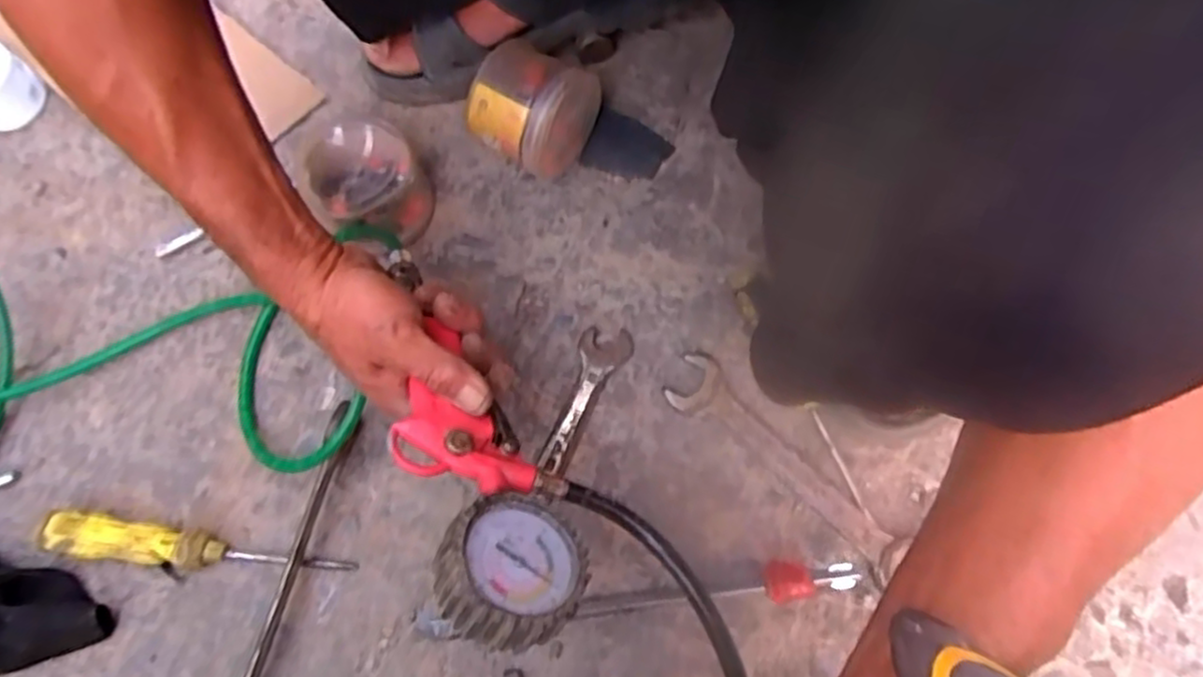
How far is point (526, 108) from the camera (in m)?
0.523
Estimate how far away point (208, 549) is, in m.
0.476
